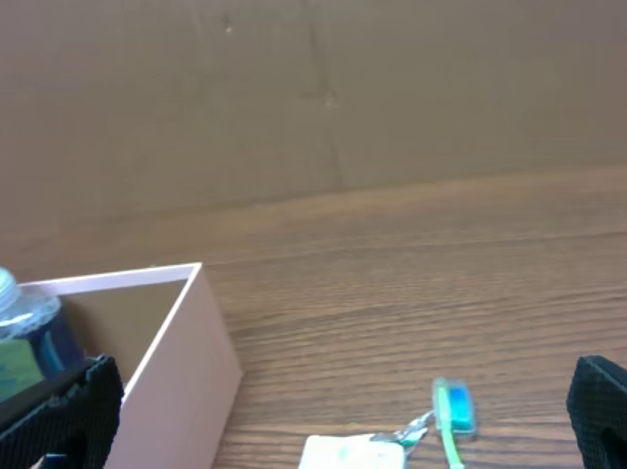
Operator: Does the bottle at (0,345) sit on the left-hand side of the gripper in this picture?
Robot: Yes.
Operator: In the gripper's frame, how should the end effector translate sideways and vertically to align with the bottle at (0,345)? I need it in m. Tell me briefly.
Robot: Go 0.215 m to the left and 0.130 m down.
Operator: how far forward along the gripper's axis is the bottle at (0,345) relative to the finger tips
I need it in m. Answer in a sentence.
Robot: The axial distance from the jaws to the bottle at (0,345) is 0.161 m.
